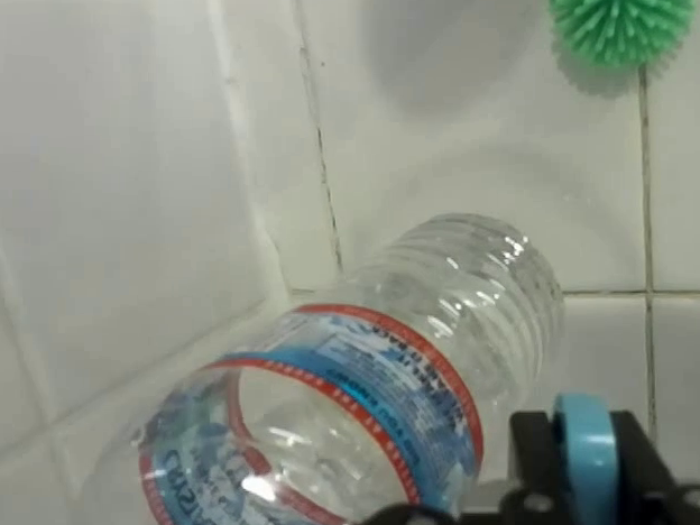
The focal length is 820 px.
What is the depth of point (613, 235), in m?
0.263
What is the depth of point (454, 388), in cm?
19.3
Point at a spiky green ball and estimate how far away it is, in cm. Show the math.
Location: (624, 7)
Edges: (552, 11), (692, 11)
Size in pixels = 692 − 552 = 140 px
True size ≈ 3.6 cm
Distance = focal length × true size ÷ size in pixels = 820 × 3.6 ÷ 140 = 21.1 cm
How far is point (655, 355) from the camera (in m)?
0.272
